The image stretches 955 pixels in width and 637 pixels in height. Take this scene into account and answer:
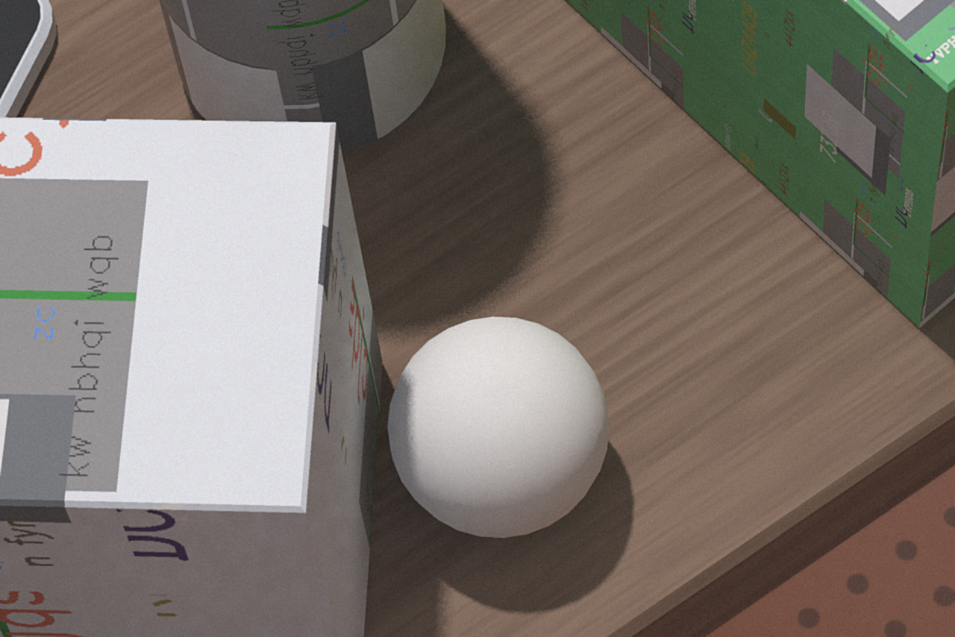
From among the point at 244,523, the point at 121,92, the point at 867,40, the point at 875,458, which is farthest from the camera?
the point at 121,92

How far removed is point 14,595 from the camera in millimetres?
598

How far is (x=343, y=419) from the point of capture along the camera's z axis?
60.9cm

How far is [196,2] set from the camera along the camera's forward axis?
0.64 metres

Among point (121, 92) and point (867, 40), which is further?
point (121, 92)

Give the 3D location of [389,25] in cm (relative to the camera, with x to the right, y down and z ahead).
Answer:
(-1.6, -5.4, 65.7)

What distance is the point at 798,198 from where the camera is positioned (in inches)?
26.55

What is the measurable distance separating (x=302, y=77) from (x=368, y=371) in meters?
0.06

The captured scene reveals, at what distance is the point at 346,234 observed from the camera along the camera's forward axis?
608 mm

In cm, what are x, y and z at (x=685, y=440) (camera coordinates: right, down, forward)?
(3.9, 2.3, 66.2)

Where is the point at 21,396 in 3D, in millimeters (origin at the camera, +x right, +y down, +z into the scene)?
(-73, 12, 570)

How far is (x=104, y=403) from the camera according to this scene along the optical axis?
568 mm

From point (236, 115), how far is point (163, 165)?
0.306 feet

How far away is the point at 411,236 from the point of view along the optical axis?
68.4 cm

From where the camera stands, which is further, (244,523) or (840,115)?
(840,115)

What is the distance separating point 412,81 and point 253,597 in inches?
5.10

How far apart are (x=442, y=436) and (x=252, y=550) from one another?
63 millimetres

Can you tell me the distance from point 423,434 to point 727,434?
0.07 meters

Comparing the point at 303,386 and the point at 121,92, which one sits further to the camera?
the point at 121,92

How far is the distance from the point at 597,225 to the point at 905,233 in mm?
67

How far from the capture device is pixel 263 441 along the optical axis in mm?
564

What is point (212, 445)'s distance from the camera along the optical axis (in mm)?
564

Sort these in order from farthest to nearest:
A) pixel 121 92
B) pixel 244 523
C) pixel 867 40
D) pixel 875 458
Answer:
pixel 121 92, pixel 875 458, pixel 867 40, pixel 244 523
